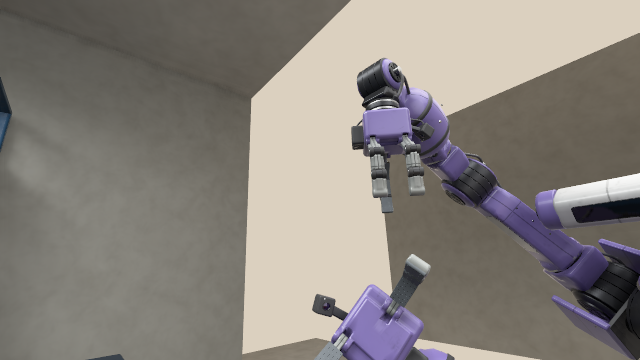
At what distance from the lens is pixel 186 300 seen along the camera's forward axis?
3616mm

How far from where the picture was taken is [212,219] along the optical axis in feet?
13.350

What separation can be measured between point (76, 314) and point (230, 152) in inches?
102.23

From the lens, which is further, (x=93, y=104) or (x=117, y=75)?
(x=117, y=75)

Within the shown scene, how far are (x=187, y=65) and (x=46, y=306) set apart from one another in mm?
3235

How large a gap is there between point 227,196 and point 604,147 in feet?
17.361

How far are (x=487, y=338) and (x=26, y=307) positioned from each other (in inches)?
234.64

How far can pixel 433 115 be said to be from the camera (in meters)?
0.572

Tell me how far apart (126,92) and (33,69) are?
86.7 centimetres

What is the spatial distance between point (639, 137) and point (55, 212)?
273.43 inches

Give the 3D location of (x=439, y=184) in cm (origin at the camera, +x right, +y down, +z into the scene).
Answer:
(236.0, 8.9, 577.5)

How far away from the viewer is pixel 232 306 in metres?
3.946

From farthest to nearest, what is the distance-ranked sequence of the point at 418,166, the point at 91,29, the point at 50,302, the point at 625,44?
the point at 625,44, the point at 91,29, the point at 50,302, the point at 418,166

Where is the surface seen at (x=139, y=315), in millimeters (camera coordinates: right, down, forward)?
(-2026, 1521, 3282)

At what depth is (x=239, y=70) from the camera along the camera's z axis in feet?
14.094

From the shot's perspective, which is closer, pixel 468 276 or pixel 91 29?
pixel 91 29

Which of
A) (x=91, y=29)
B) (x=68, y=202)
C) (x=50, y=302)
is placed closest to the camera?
(x=50, y=302)

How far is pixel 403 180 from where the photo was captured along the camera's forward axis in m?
6.449

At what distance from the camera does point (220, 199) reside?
4.214 metres

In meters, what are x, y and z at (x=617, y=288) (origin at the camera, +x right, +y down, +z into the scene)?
(0.604, 0.220, 0.594)

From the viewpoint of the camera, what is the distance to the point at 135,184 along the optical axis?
358.1cm

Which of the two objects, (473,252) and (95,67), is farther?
(473,252)

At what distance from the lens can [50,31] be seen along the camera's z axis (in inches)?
134.70
